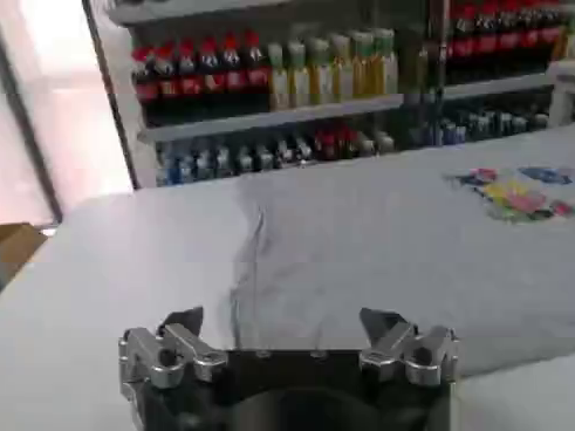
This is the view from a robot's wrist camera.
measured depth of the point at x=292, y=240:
15.8 inches
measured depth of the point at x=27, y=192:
74.4 inches
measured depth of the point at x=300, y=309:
11.9 inches
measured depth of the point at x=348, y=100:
51.5 inches
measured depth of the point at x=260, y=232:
16.6 inches
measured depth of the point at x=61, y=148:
71.6 inches
